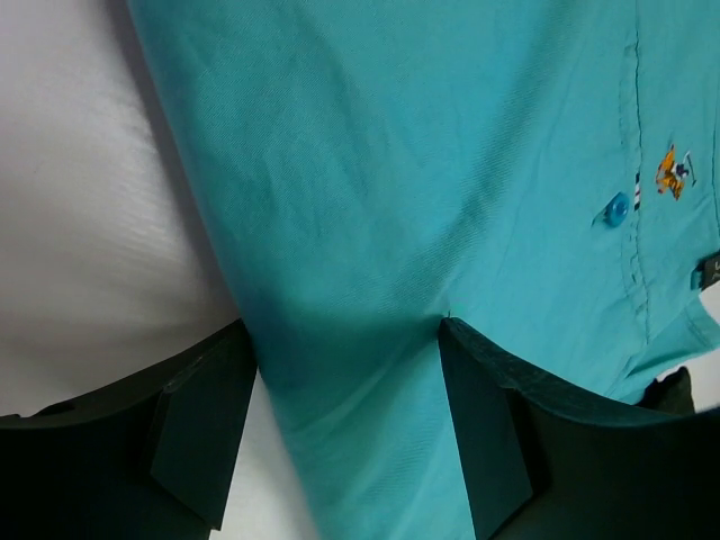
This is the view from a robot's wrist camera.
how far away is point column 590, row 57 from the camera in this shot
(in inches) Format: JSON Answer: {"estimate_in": 6.6}
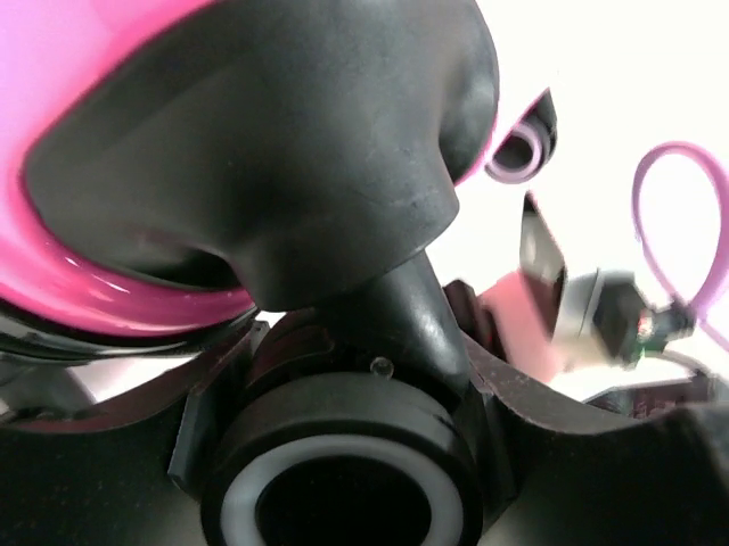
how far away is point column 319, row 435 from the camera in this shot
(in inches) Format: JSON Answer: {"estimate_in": 2.8}
